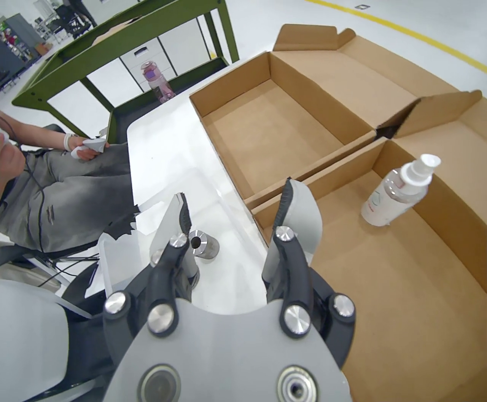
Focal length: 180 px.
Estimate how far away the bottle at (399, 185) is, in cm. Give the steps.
Physical size ≈ 4.1 cm
Endpoints: (388, 173), (415, 204)
Apparent size = √((415 − 388)² + (204 − 173)²) = 41 px
Depth = focal length × physical size / apparent size = 180 × 4.1 / 41 = 18.0 cm
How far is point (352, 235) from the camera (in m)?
0.25
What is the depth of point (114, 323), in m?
0.06
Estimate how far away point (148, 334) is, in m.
0.05
